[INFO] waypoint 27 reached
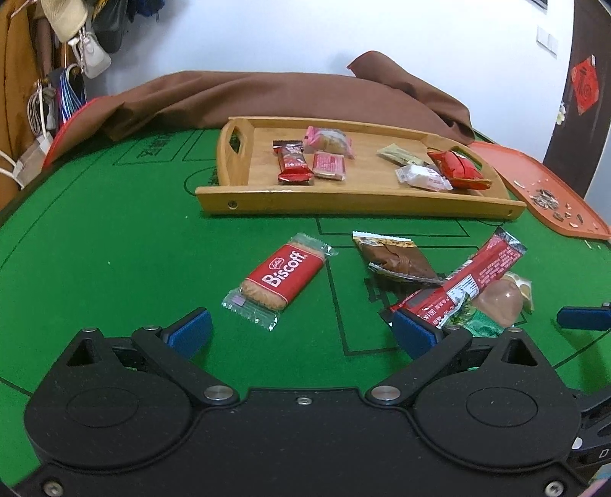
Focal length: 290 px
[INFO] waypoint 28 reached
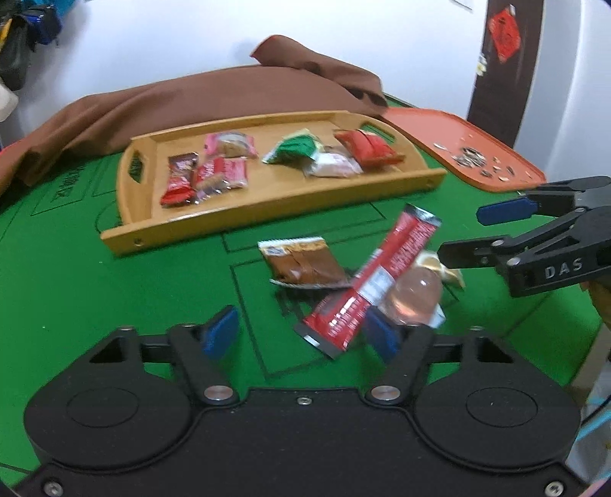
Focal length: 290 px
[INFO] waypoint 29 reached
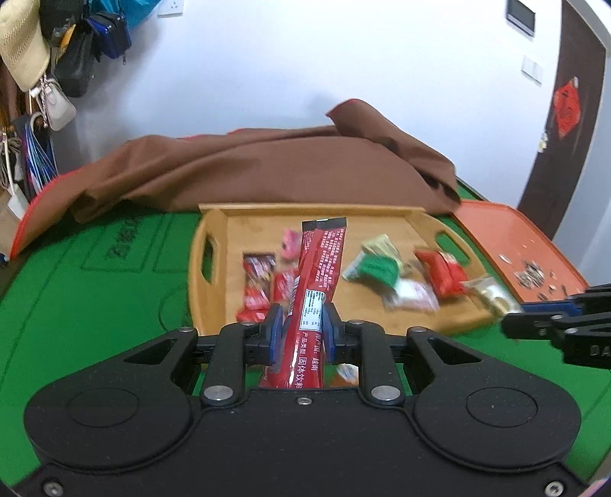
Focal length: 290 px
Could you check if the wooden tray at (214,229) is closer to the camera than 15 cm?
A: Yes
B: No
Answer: B
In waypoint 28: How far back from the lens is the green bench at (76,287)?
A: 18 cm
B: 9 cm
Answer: A
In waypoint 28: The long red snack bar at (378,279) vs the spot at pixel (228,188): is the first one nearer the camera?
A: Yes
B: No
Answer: A
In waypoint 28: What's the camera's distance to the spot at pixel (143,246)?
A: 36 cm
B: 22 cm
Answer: B
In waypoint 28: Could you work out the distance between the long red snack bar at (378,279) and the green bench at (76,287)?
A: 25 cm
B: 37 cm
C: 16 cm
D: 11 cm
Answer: A
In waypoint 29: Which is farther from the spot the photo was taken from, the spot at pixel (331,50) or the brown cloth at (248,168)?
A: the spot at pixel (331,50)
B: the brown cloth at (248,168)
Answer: A
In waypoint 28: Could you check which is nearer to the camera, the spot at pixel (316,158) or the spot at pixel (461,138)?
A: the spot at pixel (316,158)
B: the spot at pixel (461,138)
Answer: A
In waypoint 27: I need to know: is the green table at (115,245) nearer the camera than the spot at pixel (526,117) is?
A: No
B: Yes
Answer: B
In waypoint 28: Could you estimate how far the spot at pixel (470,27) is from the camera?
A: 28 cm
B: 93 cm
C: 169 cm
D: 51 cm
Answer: B
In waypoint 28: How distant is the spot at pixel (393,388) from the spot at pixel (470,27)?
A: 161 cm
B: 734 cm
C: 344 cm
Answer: A
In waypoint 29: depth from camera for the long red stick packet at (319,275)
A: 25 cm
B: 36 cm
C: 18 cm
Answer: C
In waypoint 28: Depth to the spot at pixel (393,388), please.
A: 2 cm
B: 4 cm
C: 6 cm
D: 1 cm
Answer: C
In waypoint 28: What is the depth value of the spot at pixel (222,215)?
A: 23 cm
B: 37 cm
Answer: A
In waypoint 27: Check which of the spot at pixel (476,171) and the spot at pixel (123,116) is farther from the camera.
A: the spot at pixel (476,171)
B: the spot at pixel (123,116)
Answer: B
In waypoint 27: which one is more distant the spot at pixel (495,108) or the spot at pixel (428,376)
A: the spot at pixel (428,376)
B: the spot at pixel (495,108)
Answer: B
